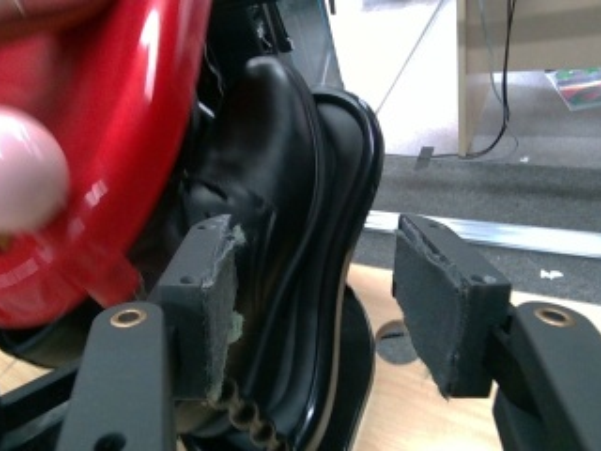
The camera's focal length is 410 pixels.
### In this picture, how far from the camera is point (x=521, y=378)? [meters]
Approximately 0.067 m.

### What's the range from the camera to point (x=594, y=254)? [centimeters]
Roughly 113.3 cm.

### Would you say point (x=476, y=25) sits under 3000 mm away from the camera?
yes

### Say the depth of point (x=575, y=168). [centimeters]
Point (x=575, y=168) sits about 137.8 cm away.

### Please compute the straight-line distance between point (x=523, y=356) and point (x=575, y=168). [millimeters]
approx 1590 mm

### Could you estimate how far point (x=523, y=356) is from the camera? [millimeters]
I'd say 65 mm.

